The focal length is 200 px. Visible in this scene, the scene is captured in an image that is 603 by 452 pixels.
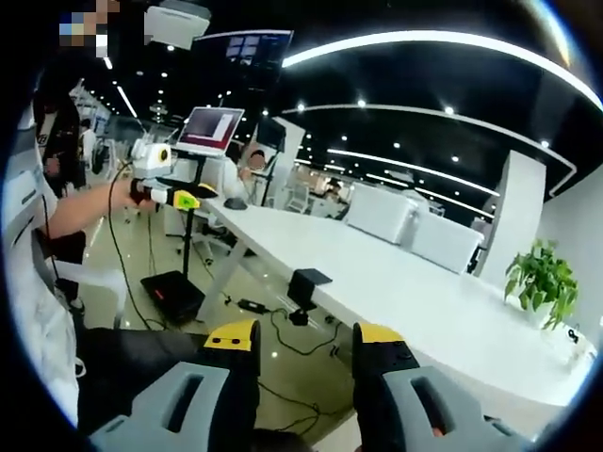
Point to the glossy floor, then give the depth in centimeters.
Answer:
[283,363], 90.4 centimeters

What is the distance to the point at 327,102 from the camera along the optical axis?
363.8 centimetres

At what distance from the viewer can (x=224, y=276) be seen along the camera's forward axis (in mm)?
940

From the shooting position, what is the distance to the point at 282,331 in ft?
3.827

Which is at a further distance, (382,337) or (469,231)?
(469,231)

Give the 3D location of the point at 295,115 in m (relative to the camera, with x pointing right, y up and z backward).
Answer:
(-0.402, 2.893, -4.595)

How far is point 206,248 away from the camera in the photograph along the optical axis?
70.77 inches

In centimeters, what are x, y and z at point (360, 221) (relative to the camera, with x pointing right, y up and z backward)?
(30.9, 3.1, -122.2)

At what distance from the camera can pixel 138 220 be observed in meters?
1.770

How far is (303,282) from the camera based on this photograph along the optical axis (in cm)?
32.0

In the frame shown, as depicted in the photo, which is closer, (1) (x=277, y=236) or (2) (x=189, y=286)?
(1) (x=277, y=236)

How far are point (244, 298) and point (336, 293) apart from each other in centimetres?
128.9

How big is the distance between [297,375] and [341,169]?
493.0cm

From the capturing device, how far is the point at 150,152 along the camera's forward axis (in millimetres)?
256

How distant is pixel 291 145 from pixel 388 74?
2896 millimetres

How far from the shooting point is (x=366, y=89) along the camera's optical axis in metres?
2.792

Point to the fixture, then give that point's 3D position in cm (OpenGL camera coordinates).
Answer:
(306,287), at (-0.7, -10.0, -31.6)

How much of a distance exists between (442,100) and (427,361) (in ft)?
11.308

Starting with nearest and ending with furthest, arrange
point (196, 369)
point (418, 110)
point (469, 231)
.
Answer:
1. point (196, 369)
2. point (469, 231)
3. point (418, 110)
